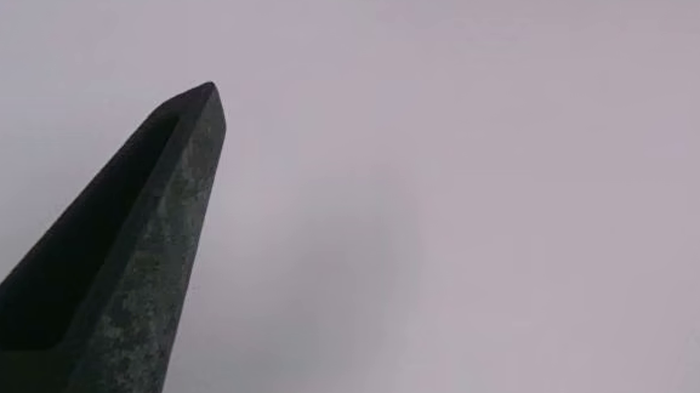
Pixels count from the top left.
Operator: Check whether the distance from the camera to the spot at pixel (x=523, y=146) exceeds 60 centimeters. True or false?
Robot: false
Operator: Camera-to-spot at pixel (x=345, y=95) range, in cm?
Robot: 36.7
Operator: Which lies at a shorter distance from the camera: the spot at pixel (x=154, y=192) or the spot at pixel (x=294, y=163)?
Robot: spot at pixel (x=154, y=192)
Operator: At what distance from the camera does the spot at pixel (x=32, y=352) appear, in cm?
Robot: 7.9
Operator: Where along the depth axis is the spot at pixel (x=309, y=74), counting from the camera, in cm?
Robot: 37.5
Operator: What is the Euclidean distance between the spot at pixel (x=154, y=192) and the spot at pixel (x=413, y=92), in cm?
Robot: 27.1
